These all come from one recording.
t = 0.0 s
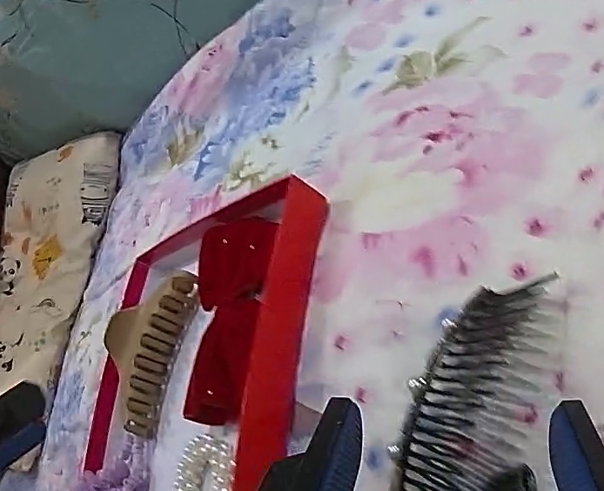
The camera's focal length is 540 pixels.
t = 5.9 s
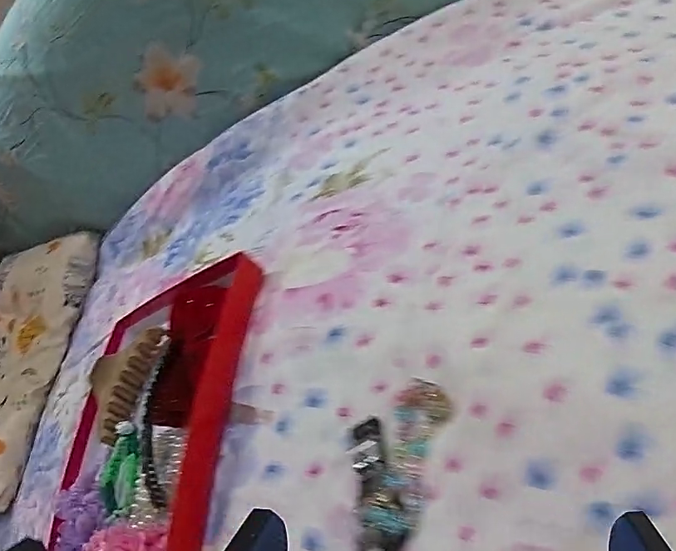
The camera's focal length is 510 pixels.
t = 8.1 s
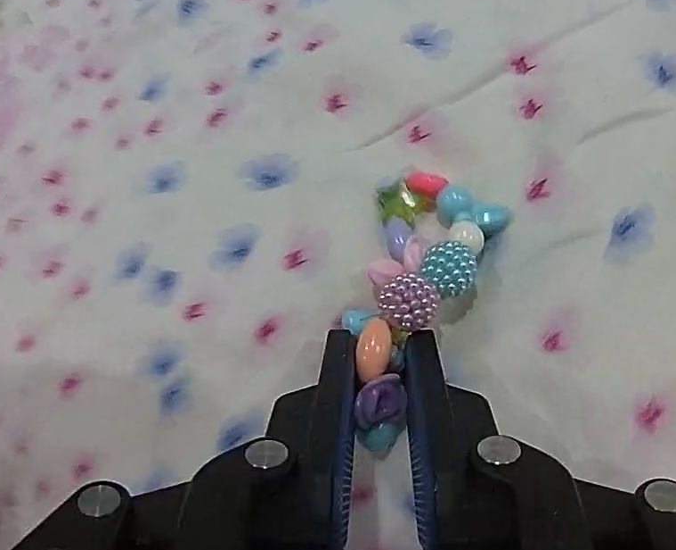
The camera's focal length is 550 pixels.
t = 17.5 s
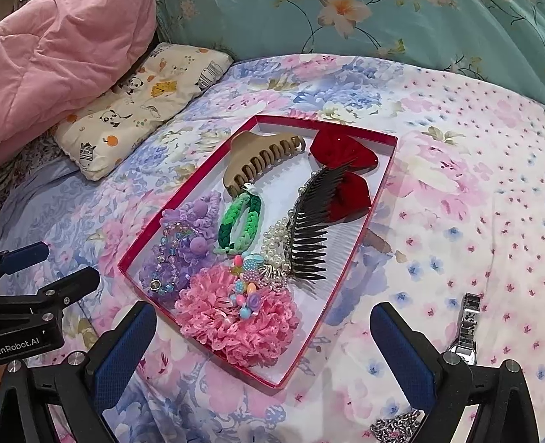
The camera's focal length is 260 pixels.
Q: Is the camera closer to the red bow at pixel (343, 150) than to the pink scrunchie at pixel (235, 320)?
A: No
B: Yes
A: A
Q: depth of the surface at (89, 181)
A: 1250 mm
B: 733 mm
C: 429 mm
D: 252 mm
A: C
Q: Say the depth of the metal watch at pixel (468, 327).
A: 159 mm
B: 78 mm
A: A
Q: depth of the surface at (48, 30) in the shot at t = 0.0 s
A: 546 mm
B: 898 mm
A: A
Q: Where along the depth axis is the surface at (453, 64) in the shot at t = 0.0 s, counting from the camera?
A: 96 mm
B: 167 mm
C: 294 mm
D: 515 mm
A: C
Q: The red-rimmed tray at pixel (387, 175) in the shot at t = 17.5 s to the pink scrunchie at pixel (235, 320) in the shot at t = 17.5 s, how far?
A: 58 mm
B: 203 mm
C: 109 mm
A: B
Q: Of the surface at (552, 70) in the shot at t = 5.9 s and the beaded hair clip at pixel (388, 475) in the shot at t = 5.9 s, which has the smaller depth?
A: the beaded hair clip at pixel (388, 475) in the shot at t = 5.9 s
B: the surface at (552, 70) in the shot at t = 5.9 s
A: A
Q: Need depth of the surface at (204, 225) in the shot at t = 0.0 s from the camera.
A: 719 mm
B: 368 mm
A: B
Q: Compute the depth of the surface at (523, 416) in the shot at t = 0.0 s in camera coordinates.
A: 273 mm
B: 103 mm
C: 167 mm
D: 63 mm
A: C
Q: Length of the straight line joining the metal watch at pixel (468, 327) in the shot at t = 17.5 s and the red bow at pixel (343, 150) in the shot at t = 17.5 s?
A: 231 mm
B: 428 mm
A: A
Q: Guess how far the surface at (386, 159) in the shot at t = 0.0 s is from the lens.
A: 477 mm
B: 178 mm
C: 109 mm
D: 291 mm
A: D
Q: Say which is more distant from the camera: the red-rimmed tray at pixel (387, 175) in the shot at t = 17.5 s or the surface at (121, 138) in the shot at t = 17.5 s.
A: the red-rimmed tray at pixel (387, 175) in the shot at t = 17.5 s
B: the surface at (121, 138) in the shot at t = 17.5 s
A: B
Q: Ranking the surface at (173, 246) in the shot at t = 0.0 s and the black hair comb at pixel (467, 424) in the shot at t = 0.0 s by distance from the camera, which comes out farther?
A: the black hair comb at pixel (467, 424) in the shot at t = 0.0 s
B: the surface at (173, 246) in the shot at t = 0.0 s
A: B
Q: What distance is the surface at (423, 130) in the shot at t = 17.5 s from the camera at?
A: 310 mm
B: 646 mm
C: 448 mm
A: A
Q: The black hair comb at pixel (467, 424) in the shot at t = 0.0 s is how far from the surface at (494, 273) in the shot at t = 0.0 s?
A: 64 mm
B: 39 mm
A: A
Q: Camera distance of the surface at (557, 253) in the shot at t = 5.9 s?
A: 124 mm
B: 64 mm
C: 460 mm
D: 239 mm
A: D
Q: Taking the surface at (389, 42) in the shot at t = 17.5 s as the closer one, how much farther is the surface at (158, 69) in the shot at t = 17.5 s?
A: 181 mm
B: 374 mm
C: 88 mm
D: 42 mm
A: A
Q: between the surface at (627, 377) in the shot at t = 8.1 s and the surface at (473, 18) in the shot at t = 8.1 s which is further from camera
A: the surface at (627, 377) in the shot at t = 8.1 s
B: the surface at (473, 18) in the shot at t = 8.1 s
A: B
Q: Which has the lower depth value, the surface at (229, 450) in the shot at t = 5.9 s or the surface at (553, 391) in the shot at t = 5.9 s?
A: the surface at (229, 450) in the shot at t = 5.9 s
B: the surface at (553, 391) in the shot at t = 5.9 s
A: B
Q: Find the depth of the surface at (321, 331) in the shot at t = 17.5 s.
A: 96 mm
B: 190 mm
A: B
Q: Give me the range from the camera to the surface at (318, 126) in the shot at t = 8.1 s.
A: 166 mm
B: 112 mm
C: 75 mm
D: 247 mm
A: A
